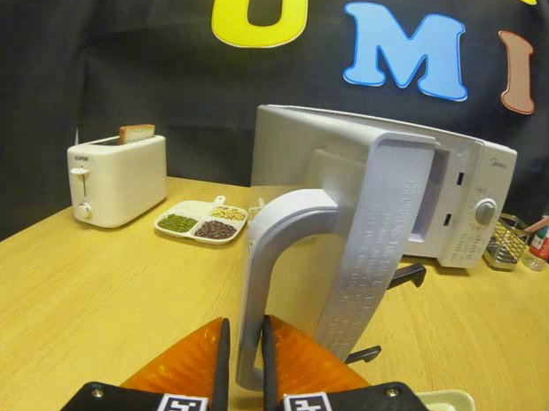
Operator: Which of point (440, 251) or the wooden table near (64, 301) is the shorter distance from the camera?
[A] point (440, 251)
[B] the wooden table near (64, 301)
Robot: B
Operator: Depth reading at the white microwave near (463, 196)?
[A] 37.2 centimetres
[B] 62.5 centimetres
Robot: A
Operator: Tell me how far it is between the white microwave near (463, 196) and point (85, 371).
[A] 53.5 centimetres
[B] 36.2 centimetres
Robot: A
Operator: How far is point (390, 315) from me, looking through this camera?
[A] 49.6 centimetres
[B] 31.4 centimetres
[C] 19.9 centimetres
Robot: B
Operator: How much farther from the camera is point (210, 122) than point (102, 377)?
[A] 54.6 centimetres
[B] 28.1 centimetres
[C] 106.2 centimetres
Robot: A
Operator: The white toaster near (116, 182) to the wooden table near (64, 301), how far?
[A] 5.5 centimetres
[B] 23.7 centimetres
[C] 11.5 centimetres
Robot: B
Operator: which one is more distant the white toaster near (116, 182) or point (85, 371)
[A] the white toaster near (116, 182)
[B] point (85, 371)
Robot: A
